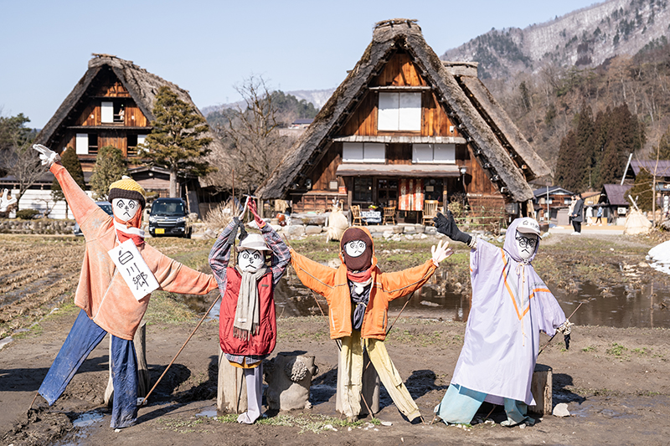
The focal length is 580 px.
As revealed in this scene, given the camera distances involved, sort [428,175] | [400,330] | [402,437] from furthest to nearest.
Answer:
1. [428,175]
2. [400,330]
3. [402,437]

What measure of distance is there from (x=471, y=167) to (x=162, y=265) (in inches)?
748

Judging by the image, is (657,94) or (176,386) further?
(657,94)

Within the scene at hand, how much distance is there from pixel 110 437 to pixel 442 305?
763 cm

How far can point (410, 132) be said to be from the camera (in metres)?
22.8

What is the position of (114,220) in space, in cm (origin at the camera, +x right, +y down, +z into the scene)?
(-199, -2, 524)

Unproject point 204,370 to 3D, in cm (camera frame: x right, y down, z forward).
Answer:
(-147, 166, 655)

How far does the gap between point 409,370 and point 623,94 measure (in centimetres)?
7838

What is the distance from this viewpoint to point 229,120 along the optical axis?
35.1 m

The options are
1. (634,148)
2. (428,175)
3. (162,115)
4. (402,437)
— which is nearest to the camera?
(402,437)

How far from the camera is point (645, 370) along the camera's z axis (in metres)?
6.66

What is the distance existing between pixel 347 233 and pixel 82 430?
9.09 feet

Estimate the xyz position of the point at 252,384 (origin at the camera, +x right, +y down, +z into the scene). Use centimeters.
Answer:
(-71, 139, 500)

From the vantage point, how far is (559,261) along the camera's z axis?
16594 mm

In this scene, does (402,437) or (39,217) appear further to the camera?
(39,217)

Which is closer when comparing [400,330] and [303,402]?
[303,402]

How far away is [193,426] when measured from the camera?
4.86m

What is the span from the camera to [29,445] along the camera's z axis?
14.4ft

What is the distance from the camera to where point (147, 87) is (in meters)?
32.4

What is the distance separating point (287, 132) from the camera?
2822 inches

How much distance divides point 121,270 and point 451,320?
6.01 metres

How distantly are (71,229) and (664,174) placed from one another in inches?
1240

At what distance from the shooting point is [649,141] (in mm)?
55750
